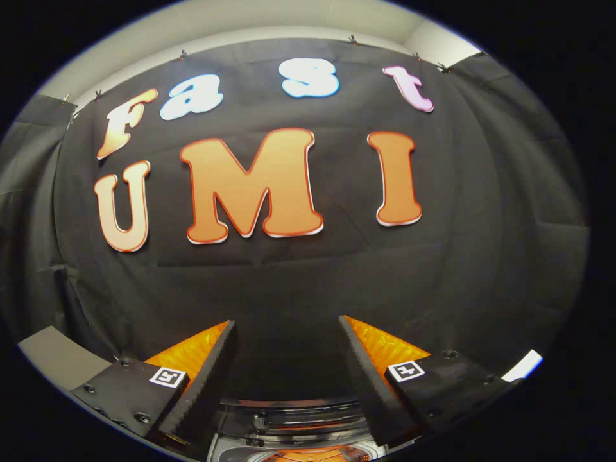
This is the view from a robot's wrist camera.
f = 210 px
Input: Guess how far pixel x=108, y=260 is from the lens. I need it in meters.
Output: 0.531 m.
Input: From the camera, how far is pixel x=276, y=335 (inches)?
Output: 22.6 in.
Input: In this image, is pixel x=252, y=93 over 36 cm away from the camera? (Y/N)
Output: Y.
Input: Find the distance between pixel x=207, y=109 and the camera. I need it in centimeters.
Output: 51.9 cm.
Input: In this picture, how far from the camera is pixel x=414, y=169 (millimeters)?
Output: 572 mm.
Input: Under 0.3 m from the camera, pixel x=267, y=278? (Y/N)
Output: N.
